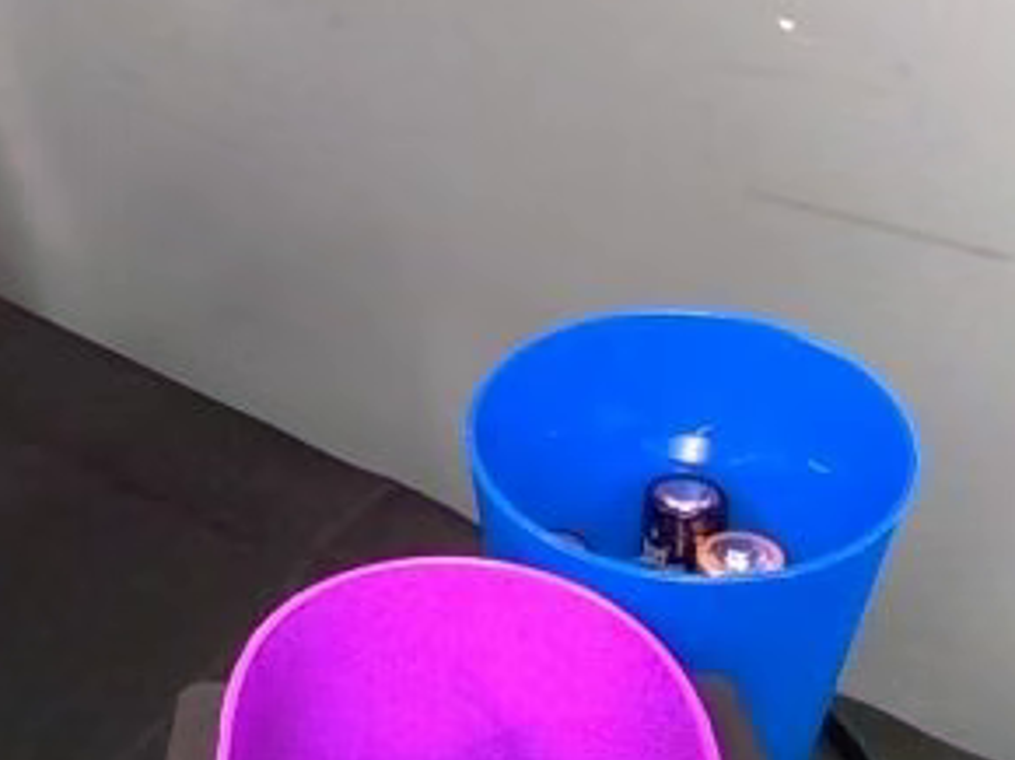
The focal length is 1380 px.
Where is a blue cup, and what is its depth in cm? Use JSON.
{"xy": [551, 397], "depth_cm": 22.7}
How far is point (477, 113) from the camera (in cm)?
74.9
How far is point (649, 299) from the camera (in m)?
0.74
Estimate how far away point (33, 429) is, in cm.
49.2
